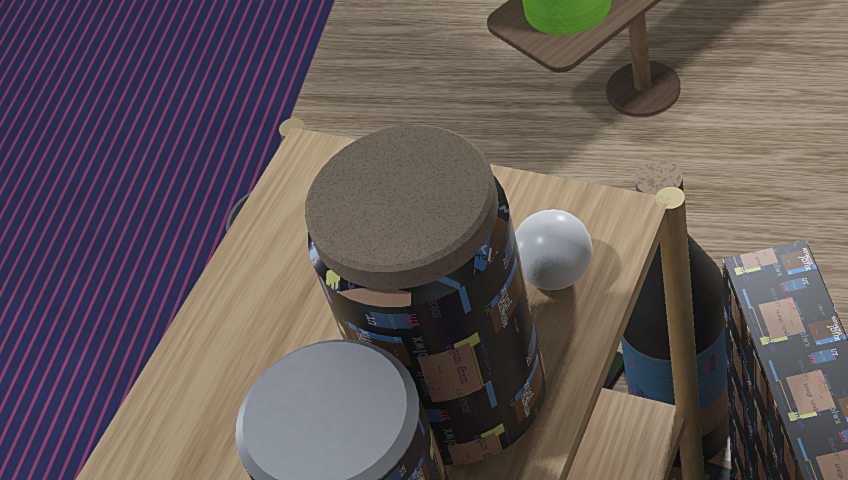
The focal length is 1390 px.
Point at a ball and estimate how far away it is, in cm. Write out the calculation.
Pixel: (553, 249)
Edges: (547, 210), (564, 287)
Apparent size = sqrt((564 - 547)^2 + (287 - 210)^2) = 79 px
Actual size ≈ 3.8 cm
Distance = focal length * actual size / apparent size = 1390 * 3.8 / 79 = 66.9 cm
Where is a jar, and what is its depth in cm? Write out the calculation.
Pixel: (432, 280)
Edges: (340, 331), (519, 258)
Apparent size = sqrt((519 - 340)^2 + (331 - 258)^2) = 193 px
Actual size ≈ 8.1 cm
Distance = focal length * actual size / apparent size = 1390 * 8.1 / 193 = 58.3 cm
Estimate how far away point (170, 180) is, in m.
2.360
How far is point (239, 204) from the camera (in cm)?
121.8
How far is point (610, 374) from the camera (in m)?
1.149
